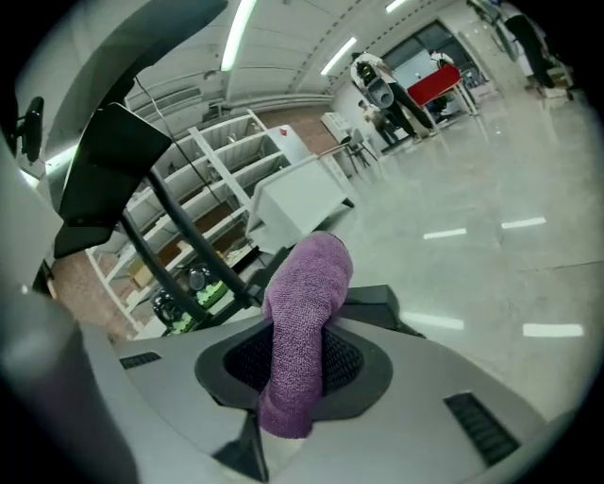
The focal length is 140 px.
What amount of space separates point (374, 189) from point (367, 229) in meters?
0.586

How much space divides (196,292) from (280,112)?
424.1cm

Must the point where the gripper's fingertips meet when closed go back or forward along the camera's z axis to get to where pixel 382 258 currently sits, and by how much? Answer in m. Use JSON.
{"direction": "forward", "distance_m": 0.235}

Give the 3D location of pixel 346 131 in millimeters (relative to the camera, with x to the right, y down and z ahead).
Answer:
(1426, -3345, 3530)

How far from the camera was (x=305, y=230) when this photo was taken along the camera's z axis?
0.704 m

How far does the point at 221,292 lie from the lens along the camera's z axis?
3.951 ft

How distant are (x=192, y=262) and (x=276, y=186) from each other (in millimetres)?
1915

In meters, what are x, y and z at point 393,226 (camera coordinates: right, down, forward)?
(0.312, -0.057, 0.424)

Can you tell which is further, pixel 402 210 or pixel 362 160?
pixel 362 160

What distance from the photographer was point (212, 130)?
5.107ft

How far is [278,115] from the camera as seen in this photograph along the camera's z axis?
284.4 centimetres

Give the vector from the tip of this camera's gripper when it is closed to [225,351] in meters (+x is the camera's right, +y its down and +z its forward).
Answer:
(-0.027, -0.003, -0.054)

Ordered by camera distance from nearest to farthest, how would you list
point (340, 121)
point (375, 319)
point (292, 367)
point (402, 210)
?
point (292, 367)
point (375, 319)
point (402, 210)
point (340, 121)

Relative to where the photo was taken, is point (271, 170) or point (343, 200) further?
point (271, 170)

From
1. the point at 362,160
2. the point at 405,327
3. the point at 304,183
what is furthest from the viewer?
the point at 362,160

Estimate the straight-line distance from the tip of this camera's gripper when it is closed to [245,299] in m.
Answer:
0.366

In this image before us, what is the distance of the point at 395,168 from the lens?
1040mm

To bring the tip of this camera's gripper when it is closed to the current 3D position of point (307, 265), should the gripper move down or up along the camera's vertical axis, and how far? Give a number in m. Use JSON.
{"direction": "up", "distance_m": 0.038}

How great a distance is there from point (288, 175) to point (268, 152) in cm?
200.6

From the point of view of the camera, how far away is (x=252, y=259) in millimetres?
1931

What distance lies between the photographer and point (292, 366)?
70 mm

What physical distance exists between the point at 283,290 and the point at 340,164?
3400mm

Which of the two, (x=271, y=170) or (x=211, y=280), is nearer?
(x=211, y=280)

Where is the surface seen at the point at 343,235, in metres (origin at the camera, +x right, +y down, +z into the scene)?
(0.198, -0.034, 0.630)

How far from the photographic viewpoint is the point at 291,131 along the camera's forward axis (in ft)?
7.111

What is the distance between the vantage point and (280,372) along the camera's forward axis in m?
0.070

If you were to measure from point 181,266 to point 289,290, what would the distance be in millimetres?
1636
